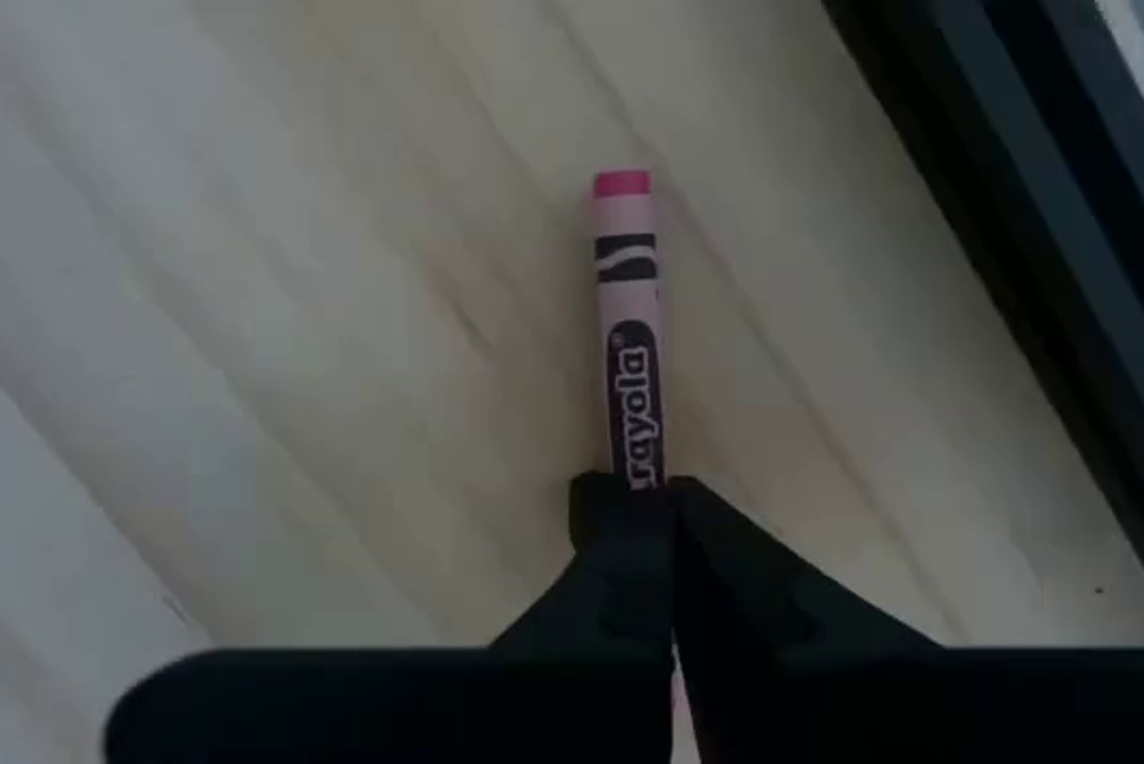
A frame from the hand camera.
the pink crayon at (631,315) max extent: 4.3 centimeters
distance camera to the pink crayon at (631,315): 9.3 centimeters
